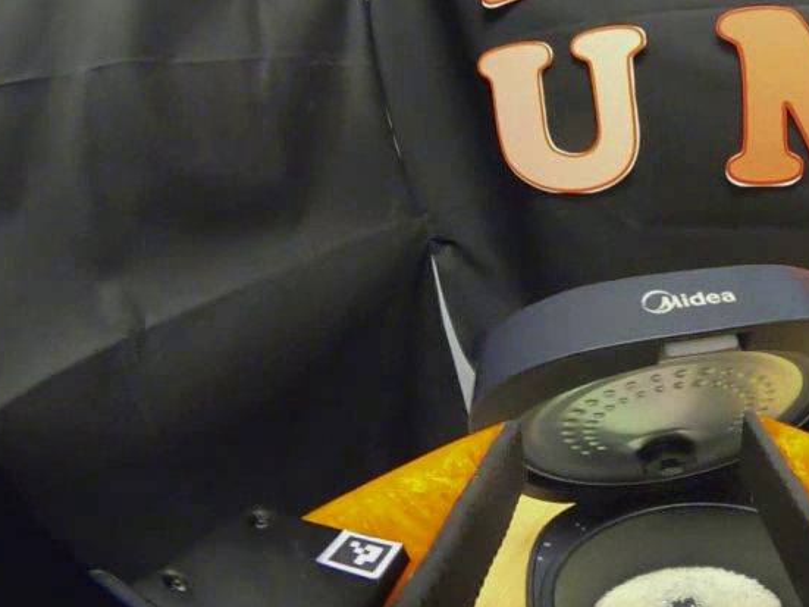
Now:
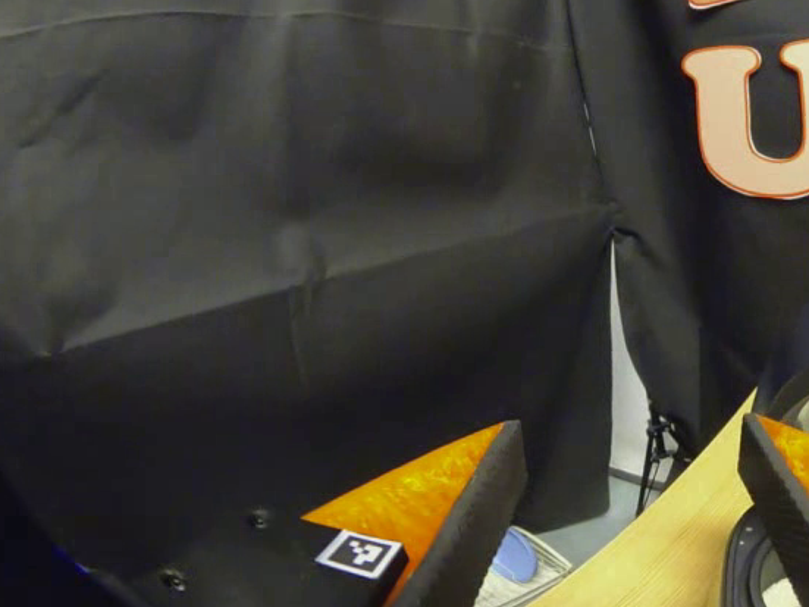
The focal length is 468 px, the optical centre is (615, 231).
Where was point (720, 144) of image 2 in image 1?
[519, 144]
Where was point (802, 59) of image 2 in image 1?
[592, 49]
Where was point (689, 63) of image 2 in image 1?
[484, 64]
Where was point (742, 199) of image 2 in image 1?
[547, 196]
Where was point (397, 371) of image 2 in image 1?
[235, 411]
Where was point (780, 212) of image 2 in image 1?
[586, 206]
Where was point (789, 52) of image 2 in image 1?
[579, 43]
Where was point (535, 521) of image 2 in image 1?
hidden
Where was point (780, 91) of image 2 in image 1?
[573, 84]
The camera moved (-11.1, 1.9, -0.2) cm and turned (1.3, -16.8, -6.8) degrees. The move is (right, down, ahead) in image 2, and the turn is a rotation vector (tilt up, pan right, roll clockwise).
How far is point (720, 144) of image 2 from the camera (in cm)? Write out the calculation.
In image 1: (519, 144)
Lens distortion: too large to triangulate
Depth by eye ≈ 90.6 cm
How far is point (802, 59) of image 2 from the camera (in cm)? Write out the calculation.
In image 1: (592, 49)
Lens distortion: too large to triangulate
Depth by eye ≈ 73.3 cm
